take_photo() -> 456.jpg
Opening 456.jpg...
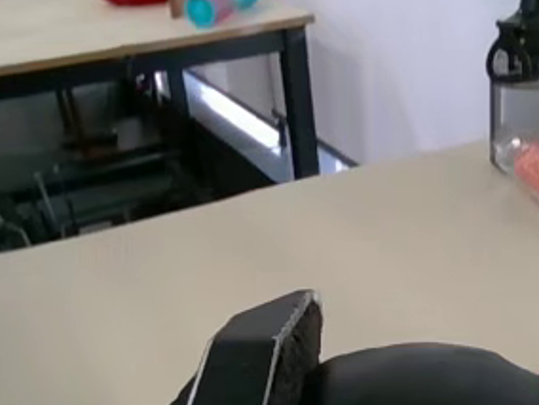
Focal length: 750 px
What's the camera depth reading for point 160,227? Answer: 87.8 cm
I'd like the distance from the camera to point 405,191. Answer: 88.7 cm
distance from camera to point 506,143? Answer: 86.7 cm
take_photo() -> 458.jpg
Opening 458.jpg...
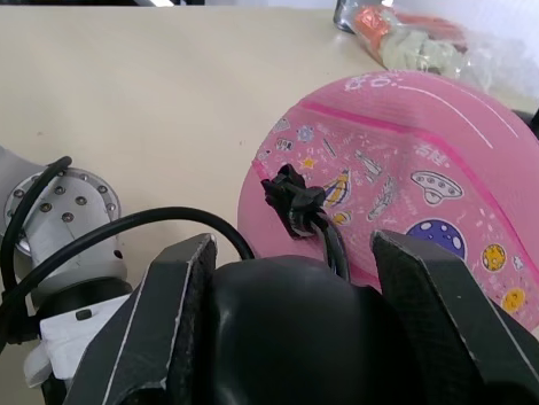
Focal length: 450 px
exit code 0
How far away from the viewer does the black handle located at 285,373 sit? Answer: 6.6 cm
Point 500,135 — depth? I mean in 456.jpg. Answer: 88.0 cm
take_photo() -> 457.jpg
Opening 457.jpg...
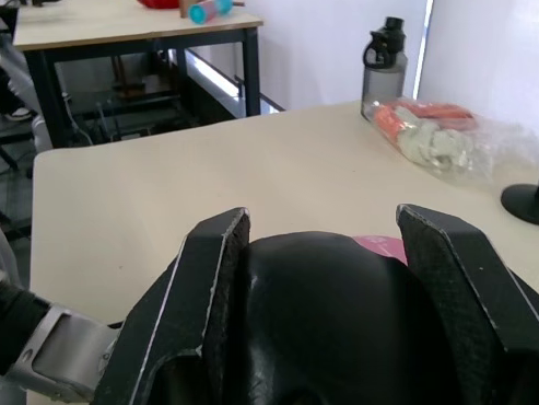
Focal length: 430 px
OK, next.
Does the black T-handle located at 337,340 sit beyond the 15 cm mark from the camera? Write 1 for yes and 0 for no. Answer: 0
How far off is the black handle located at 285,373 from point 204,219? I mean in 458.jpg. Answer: 15.1 cm
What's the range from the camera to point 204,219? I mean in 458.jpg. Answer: 21.3 cm
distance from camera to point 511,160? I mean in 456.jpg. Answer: 83.9 cm
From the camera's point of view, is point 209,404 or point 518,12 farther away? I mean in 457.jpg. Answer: Point 518,12
